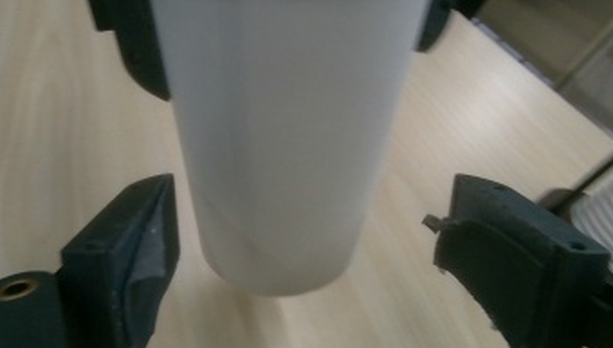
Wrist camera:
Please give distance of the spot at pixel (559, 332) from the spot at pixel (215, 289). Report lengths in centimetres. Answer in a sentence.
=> The spot at pixel (559, 332) and the spot at pixel (215, 289) sit about 12.3 centimetres from each other.
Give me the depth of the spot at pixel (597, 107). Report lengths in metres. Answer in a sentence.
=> Looking through the camera, the spot at pixel (597, 107) is about 1.498 metres away.
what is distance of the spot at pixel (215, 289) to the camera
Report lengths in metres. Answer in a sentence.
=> From where the picture was taken, the spot at pixel (215, 289) is about 0.160 metres away.
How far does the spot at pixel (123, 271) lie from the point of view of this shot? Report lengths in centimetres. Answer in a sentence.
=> From where the picture was taken, the spot at pixel (123, 271) is about 6.2 centimetres away.
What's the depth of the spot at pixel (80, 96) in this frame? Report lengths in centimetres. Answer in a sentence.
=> From where the picture was taken, the spot at pixel (80, 96) is about 20.5 centimetres away.
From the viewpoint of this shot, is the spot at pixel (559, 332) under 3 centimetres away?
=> No
